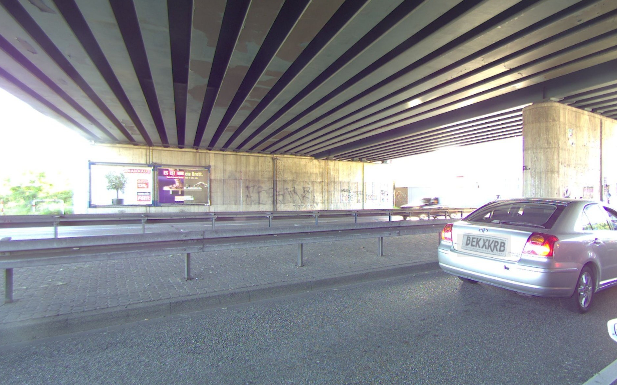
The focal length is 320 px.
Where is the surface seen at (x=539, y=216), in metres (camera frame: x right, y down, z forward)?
(3.10, 0.31, 4.30)

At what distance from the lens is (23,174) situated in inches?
1674

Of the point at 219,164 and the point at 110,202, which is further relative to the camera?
the point at 219,164

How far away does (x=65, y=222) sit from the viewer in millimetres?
8682

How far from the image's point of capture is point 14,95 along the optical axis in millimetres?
12517

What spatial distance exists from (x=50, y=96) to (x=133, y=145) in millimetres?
10279

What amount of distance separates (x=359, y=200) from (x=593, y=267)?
27.9m

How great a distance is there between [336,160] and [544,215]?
1051 inches

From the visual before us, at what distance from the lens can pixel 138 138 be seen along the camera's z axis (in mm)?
21932

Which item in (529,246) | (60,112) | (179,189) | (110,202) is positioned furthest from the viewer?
(179,189)

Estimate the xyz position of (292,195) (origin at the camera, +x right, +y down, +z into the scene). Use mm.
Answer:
(-1468, 237, 28467)

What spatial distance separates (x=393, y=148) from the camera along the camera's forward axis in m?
28.0

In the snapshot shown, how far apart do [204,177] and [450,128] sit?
17626mm

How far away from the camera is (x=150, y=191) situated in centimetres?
2284

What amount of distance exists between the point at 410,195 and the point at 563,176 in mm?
24432

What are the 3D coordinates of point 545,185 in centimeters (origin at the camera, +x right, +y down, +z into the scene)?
(893, -27, 1201)

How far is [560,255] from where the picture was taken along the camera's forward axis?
3893 mm

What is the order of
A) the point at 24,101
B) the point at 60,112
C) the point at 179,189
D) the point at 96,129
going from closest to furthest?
the point at 24,101
the point at 60,112
the point at 96,129
the point at 179,189

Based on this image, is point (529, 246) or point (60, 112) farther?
point (60, 112)

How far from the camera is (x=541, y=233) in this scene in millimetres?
3969

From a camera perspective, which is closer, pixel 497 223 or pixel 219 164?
pixel 497 223

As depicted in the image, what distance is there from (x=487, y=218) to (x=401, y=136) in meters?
18.8

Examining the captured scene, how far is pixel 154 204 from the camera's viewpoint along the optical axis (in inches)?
908
